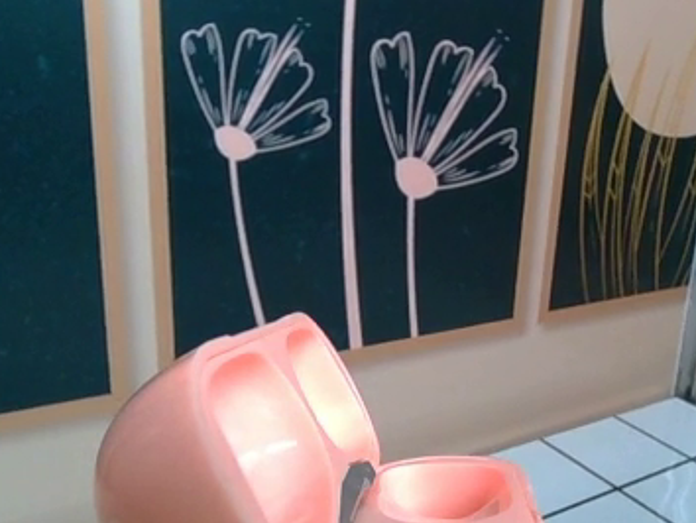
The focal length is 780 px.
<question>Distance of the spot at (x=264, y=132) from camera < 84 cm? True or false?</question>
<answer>True</answer>
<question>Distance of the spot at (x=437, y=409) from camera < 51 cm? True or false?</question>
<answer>False</answer>
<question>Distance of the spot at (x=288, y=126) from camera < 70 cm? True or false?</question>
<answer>True</answer>
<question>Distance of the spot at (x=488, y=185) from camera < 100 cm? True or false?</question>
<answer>True</answer>
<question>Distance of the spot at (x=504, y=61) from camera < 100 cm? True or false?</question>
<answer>True</answer>
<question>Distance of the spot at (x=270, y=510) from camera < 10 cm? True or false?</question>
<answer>True</answer>
